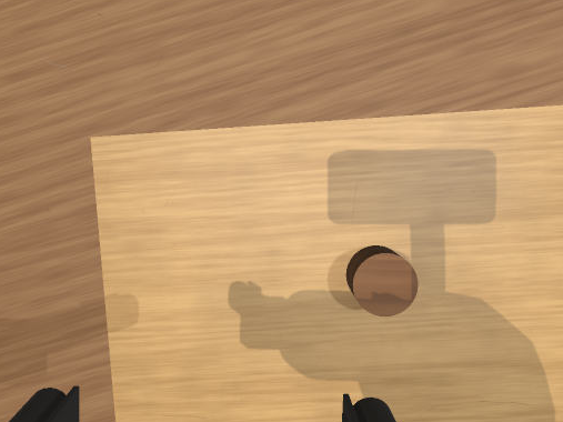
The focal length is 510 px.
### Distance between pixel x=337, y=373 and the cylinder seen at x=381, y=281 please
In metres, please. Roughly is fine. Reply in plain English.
From pixel x=337, y=373 to the cylinder seen at x=381, y=281 it is 0.08 metres.

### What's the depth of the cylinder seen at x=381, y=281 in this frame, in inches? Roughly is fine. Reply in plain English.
The camera sees the cylinder seen at x=381, y=281 at a depth of 12 inches.

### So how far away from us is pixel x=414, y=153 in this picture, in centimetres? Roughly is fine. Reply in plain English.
Looking through the camera, pixel x=414, y=153 is about 33 centimetres away.

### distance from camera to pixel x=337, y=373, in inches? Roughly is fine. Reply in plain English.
The camera is separated from pixel x=337, y=373 by 13 inches.

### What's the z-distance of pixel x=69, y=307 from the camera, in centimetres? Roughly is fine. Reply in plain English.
Looking through the camera, pixel x=69, y=307 is about 33 centimetres away.

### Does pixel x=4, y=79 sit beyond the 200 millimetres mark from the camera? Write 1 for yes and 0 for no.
1

